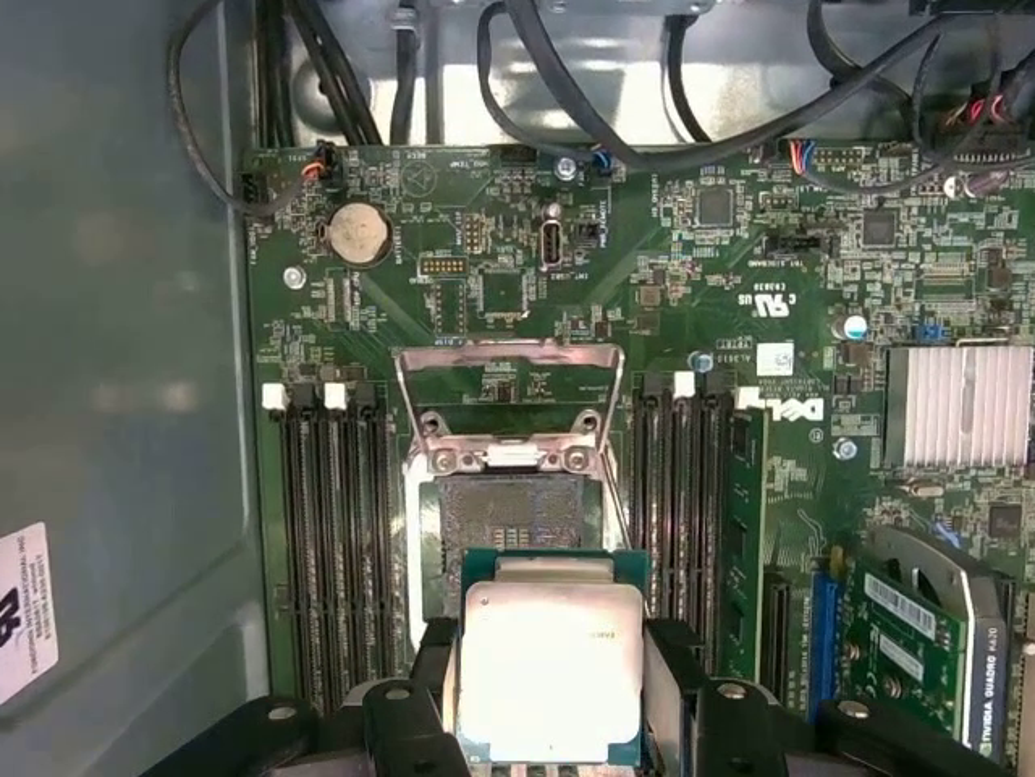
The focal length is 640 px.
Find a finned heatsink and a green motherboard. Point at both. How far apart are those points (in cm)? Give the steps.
Finned heatsink: pixel (958, 400), depth ≈ 22.4 cm
Green motherboard: pixel (717, 290), depth ≈ 22.8 cm
Difference in the image plane ≈ 9.3 cm
Depth difference = 22.8 - 22.4 = 0.4 cm
Total distance = √(difference in the image plane² + depth difference²) = √(9.3² + 0.4²) = 9.3 cm
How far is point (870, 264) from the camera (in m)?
0.23
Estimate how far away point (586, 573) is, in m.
0.16
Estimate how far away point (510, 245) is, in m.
0.23
